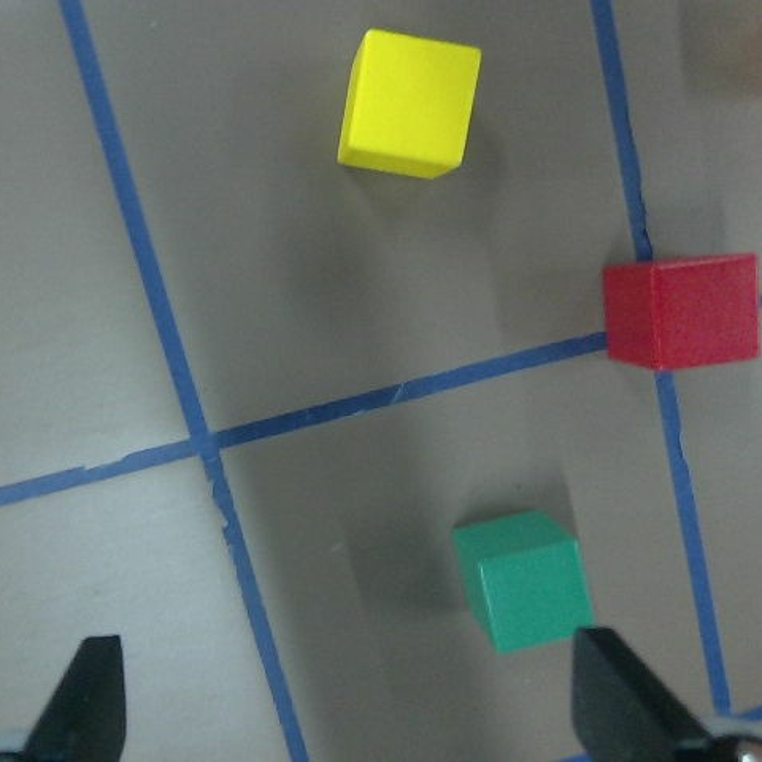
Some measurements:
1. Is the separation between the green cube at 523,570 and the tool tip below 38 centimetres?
yes
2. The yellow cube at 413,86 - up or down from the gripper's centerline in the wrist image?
up
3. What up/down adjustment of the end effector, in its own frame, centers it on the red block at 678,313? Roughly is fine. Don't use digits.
seven centimetres up
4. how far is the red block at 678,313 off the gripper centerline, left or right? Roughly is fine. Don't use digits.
sixteen centimetres to the right
